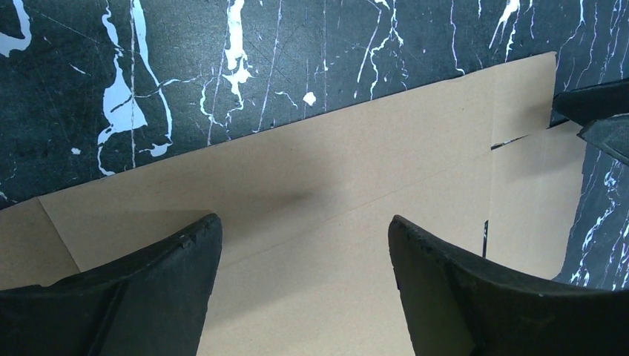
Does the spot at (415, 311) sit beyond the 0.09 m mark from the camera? Yes
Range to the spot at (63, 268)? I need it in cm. 12.7 cm
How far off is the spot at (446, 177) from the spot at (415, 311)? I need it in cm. 13.0 cm
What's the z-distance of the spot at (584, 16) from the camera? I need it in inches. 9.2 in
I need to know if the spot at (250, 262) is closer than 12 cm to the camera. No
